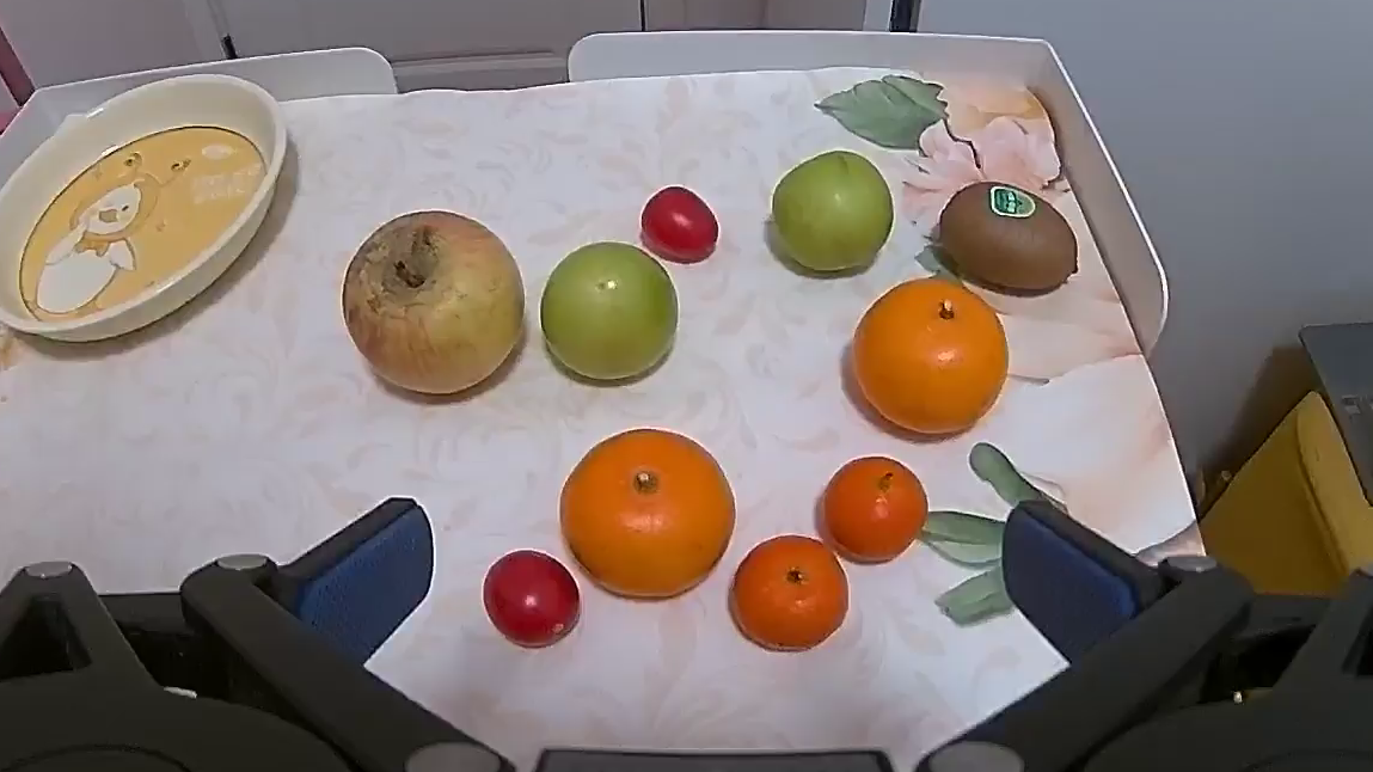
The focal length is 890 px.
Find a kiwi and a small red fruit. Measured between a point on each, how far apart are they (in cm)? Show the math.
Kiwi: pixel (1000, 233), depth ≈ 37.5 cm
Small red fruit: pixel (675, 222), depth ≈ 39.4 cm
Gap across the image ≈ 14.2 cm
Depth gap = 39.4 − 37.5 = 1.9 cm
Total distance = √(gap across the image² + depth gap²) = √(14.2² + 1.9²) = 14.3 cm
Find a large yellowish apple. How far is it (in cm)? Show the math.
Position in the image: (430, 293)
Opposite edges: (433, 210), (433, 393)
Apparent size = 393 − 210 = 183 px
Real size ≈ 7.1 cm
Distance = focal length × real size ÷ apparent size = 890 × 7.1 ÷ 183 = 34.5 cm
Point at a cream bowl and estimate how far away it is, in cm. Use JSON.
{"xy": [231, 104], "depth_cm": 45.8}
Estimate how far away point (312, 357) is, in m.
0.365
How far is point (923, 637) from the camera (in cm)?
28.6
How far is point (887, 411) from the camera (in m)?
0.330
